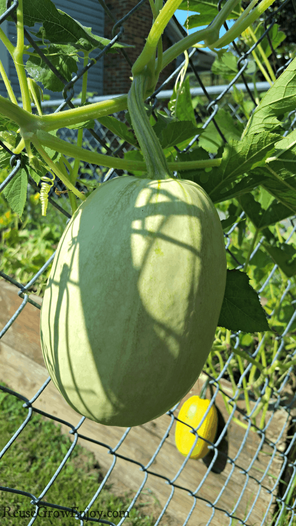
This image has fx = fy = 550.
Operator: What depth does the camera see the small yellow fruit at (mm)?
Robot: 1012 mm
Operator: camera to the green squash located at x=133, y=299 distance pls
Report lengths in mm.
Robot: 445 mm
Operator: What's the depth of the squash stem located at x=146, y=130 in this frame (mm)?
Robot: 492 mm
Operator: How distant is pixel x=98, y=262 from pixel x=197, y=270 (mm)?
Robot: 83 mm
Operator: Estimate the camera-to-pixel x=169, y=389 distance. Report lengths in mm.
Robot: 468 mm
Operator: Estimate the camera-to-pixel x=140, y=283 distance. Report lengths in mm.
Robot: 445 mm
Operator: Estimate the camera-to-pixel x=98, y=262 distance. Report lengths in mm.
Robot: 453 mm
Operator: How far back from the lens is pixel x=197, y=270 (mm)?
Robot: 461 mm
